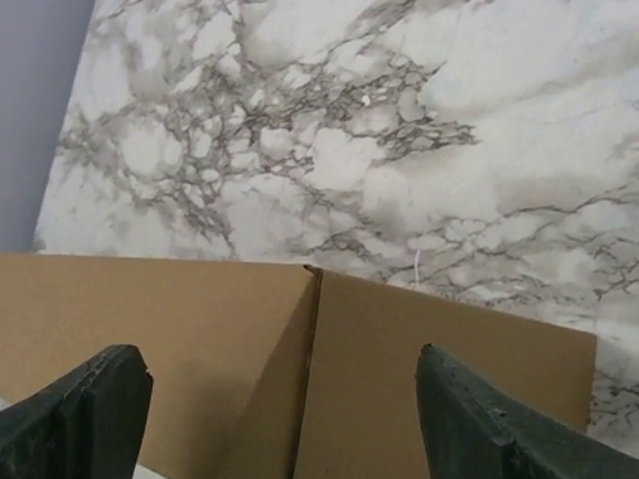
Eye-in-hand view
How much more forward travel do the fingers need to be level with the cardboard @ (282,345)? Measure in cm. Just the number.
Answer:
0.7
